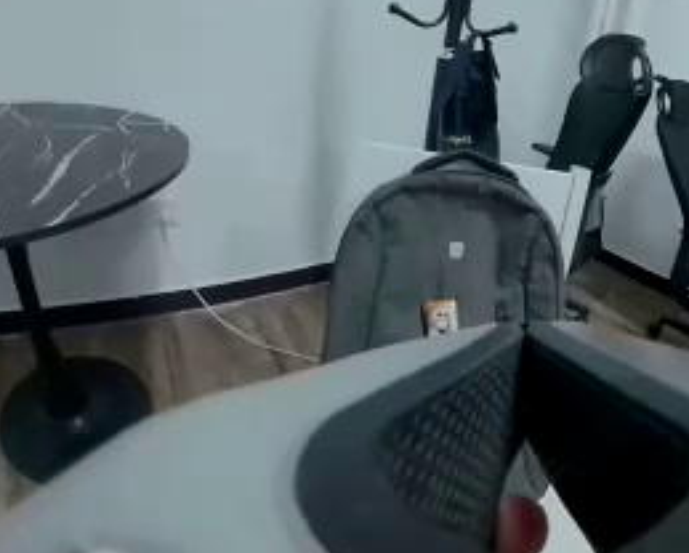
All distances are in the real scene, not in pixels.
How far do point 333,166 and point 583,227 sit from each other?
94.2 cm

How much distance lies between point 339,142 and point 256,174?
317mm

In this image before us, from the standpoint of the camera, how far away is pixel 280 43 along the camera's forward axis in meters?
1.225

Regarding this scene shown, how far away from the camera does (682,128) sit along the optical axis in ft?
3.199

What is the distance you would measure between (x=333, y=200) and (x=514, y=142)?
982 millimetres

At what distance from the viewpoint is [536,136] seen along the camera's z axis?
189.0cm

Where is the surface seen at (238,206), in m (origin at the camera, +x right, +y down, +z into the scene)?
(-0.374, -0.229, 1.488)

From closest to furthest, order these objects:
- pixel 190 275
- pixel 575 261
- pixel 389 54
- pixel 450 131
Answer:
pixel 450 131 < pixel 575 261 < pixel 389 54 < pixel 190 275

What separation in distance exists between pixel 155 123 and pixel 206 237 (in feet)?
1.737

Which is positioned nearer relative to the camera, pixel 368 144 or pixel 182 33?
pixel 368 144

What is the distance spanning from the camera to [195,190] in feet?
4.593

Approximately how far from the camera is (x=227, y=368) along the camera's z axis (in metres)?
1.401

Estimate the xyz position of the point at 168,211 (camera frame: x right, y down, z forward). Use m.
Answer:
(-0.581, -0.183, 1.402)

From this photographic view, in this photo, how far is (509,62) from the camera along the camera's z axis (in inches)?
62.52

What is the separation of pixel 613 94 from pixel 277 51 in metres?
1.085

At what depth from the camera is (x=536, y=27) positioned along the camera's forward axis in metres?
1.540

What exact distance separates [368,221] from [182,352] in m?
1.124

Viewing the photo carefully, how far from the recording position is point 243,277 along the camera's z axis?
1.645 meters

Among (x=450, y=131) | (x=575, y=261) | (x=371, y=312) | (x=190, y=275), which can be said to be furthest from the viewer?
(x=190, y=275)

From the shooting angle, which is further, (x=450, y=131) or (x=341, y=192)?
(x=341, y=192)

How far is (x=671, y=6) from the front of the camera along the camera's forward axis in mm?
1095

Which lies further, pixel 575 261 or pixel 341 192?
pixel 341 192

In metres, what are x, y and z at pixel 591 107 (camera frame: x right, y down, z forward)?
(0.654, -0.438, 0.880)
